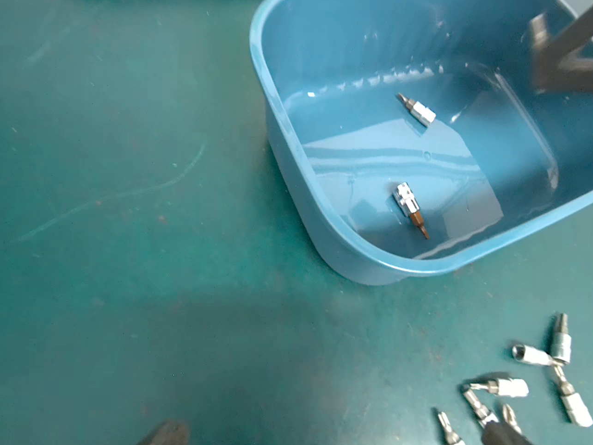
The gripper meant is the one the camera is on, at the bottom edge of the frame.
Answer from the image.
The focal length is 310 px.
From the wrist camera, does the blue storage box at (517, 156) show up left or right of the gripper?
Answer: right
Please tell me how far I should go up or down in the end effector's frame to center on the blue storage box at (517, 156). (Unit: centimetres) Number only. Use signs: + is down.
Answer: -4.9
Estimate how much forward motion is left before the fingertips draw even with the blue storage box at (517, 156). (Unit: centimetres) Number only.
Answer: 19.9
